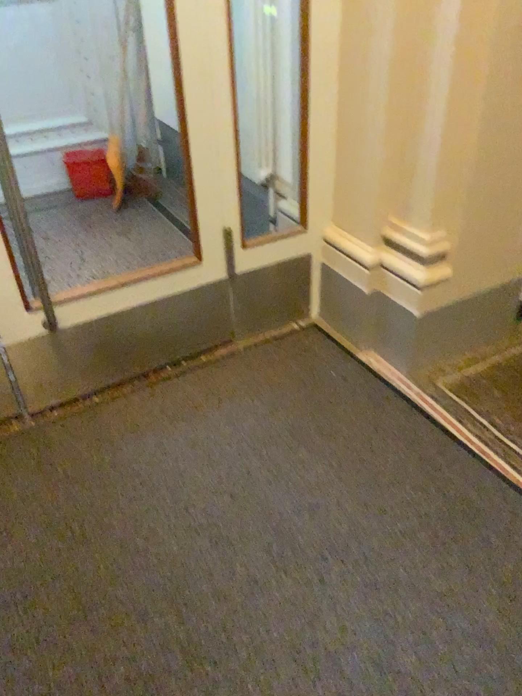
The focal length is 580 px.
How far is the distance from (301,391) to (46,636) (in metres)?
1.13

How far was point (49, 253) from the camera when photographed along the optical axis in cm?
306

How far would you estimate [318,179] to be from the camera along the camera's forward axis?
2.21 m

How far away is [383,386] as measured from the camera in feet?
7.05

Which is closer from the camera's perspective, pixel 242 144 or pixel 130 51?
pixel 242 144

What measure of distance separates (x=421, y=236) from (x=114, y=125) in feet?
8.95

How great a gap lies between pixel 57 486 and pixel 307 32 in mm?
1709

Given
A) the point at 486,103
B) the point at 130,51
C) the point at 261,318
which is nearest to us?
the point at 486,103

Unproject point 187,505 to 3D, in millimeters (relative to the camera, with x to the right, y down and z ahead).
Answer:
(-216, 493, 1724)

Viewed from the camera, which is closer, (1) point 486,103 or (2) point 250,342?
(1) point 486,103

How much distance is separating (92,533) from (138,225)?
2.24 meters

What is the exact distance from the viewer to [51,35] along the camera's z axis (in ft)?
11.7

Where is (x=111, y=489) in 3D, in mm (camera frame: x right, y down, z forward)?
(-458, 460, 1785)

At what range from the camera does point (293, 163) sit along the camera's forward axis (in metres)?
2.70

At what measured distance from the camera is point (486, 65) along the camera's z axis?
170cm

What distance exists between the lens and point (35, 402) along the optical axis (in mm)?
2041

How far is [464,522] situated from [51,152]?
3.40 metres

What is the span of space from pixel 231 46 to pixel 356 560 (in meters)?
2.09

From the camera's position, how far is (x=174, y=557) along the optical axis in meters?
1.58

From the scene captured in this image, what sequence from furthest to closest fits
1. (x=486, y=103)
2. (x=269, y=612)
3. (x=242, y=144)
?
1. (x=242, y=144)
2. (x=486, y=103)
3. (x=269, y=612)

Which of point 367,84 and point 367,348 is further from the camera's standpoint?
point 367,348

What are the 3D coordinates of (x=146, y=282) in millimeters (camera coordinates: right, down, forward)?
(-407, -208, 2080)

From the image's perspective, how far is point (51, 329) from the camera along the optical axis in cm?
195
